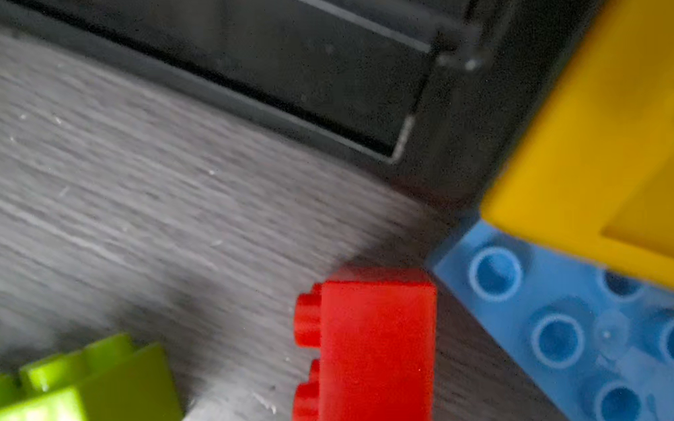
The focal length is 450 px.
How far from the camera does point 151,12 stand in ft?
0.235

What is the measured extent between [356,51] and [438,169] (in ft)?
0.066

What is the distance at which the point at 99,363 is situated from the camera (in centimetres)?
9.2

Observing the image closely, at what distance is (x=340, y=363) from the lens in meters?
0.071

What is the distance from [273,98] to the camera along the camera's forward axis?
0.074m

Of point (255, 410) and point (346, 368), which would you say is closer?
point (346, 368)

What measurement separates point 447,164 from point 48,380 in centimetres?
7.9

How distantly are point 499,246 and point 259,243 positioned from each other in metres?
0.055

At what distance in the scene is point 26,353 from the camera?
112 millimetres

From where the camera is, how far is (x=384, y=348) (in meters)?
0.071

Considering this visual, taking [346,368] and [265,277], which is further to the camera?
[265,277]

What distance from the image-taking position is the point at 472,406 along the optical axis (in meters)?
0.101

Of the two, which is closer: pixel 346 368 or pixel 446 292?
pixel 346 368

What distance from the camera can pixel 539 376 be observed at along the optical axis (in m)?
0.082

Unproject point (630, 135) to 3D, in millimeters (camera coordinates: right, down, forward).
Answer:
(36, -8, 55)

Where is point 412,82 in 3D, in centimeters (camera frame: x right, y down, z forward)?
(1.1, -1.6, 6.3)

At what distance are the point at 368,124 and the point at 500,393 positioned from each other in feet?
0.227
